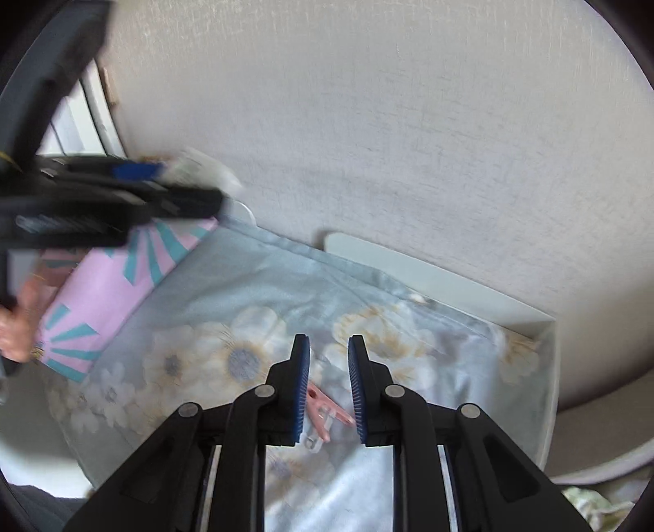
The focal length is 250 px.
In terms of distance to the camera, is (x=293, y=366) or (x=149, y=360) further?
(x=149, y=360)

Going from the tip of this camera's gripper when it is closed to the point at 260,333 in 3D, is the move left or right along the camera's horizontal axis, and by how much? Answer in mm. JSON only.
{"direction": "left", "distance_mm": 68}

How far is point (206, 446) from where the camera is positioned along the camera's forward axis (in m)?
0.060

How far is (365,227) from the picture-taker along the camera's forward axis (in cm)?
27.2

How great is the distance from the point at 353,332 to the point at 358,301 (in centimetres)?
3.6

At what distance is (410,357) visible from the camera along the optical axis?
22.5cm

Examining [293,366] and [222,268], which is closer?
[293,366]

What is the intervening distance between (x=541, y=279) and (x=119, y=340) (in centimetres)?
51.8

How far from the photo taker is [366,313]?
254 millimetres

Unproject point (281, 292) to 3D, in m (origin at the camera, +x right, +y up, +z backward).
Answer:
(-0.050, -0.016, -0.272)

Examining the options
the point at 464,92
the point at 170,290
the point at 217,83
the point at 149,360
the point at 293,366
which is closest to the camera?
the point at 293,366

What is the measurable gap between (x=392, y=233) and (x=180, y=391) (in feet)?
0.921

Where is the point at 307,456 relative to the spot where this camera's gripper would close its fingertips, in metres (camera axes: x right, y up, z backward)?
(-0.018, -0.114, -0.045)

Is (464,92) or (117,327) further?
(117,327)

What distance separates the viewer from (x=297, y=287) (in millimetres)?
274

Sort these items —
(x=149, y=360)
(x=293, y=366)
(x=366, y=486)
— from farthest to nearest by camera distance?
(x=149, y=360) > (x=366, y=486) > (x=293, y=366)

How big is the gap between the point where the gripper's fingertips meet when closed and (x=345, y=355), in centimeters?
10.7

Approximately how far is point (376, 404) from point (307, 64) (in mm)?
237

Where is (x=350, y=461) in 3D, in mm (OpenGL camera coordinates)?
(20, -154, -169)

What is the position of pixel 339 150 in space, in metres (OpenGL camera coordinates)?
(0.012, 0.119, -0.214)

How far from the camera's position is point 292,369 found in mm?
90

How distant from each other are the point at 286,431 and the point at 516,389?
9.58 inches

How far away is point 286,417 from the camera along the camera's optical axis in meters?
0.068

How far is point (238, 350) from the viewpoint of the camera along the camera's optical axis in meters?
0.234

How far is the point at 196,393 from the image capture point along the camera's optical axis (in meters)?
0.206

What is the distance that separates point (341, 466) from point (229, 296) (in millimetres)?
213

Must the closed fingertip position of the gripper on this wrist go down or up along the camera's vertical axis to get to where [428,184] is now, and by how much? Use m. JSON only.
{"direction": "up", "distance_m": 0.121}
